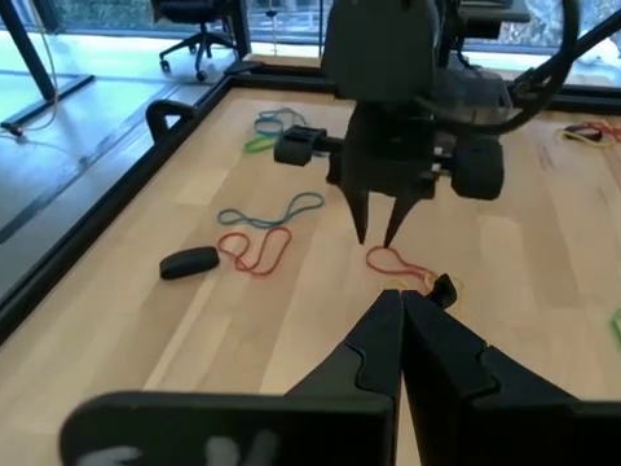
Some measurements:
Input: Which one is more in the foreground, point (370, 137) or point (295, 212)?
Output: Point (370, 137)
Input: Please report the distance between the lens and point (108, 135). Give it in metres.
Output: 2.54 m
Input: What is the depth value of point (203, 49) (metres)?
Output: 3.15 m
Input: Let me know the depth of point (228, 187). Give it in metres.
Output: 0.56 m
